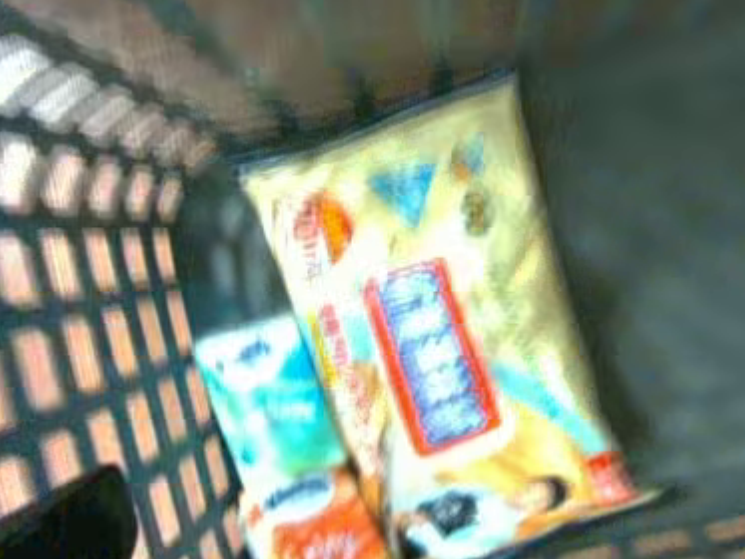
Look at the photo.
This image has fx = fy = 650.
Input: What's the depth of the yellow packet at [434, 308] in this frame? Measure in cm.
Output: The depth is 27.7 centimeters.
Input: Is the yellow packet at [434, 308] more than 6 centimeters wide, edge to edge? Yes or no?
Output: yes
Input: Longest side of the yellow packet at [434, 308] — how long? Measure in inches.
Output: About 7.4 inches.
